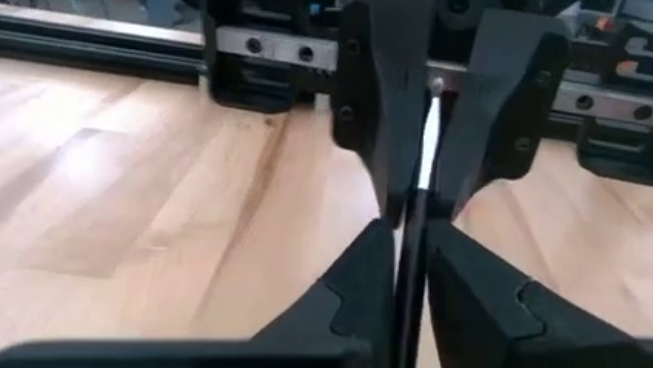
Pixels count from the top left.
Ranking the silver ferrule near 430,130 and the spot at pixel 593,224 by depth, the farther comes out as the spot at pixel 593,224.
In camera coordinates, the spot at pixel 50,80 has a depth of 0.454 m.
Looking through the camera, the spot at pixel 244,79 is about 0.196 m away.
In camera coordinates, the spot at pixel 316,216 has a depth of 0.314 m.
The nearer to the camera, of the spot at pixel 358,313 and the spot at pixel 359,137, is the spot at pixel 358,313.
The camera is separated from the spot at pixel 316,299 by 0.071 m.
